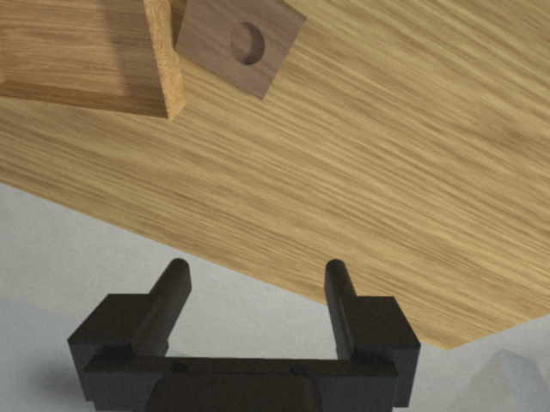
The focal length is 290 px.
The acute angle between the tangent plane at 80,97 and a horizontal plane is 90°.
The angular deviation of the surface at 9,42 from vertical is 90°.
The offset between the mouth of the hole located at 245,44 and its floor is 1.2 centimeters.
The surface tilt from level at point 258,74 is 0°.
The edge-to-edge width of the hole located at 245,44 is 4.5 centimeters.
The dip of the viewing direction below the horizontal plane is 45°.
